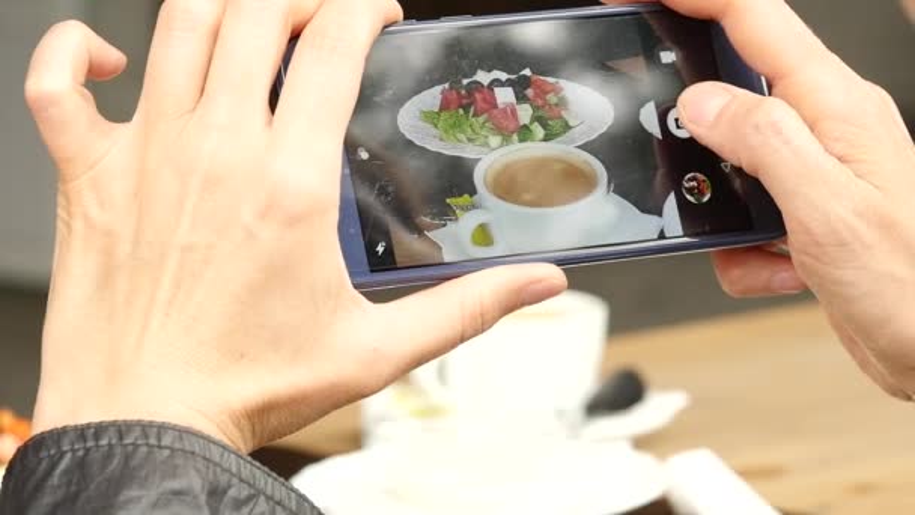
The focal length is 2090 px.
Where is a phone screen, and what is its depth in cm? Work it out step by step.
Location: (533, 143)
Edges: (346, 164), (753, 179)
Size in the image = sqrt((753 - 346)^2 + (179 - 164)^2) = 407 px
Actual size ≈ 12.7 cm
Distance = focal length * actual size / size in the image = 2090 * 12.7 / 407 = 65.2 cm
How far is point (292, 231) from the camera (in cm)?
56.6
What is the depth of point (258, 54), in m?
0.58
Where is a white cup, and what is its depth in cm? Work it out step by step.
Location: (507, 377)
Edges: (363, 431), (604, 338)
Size in the image = sqrt((604 - 363)^2 + (431 - 338)^2) = 258 px
Actual size ≈ 10.0 cm
Distance = focal length * actual size / size in the image = 2090 * 10.0 / 258 = 81.0 cm
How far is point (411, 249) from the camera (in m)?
0.63
